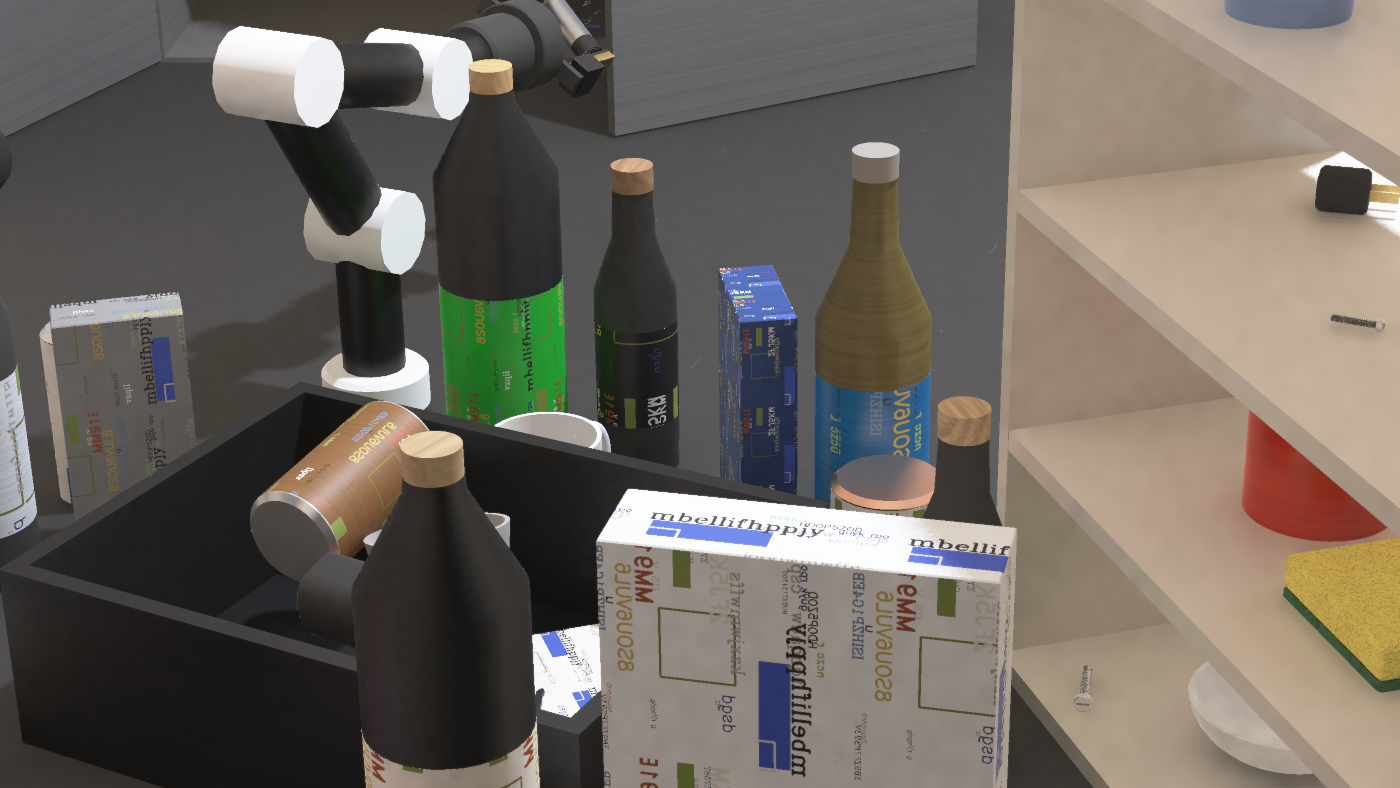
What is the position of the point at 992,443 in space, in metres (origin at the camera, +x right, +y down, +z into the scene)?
(0.218, 0.037, 1.979)

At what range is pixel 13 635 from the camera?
62.40 inches

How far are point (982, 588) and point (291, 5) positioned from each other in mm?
2005

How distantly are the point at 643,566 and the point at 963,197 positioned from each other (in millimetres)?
1276

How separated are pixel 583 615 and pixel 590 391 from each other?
0.360 meters

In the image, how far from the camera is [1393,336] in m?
1.344

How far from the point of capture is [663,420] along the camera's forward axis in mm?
1923

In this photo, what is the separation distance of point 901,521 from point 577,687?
1.422 feet

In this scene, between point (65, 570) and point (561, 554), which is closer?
point (65, 570)

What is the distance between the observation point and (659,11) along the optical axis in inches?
101.90

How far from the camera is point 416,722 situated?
1.291m

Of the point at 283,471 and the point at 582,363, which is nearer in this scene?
the point at 283,471

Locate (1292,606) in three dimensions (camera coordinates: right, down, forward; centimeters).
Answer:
(31.5, 11.3, 140.8)

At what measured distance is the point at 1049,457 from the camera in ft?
5.168

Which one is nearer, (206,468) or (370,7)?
(206,468)

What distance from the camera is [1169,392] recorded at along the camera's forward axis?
163.3 centimetres

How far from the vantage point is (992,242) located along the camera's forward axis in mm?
2349
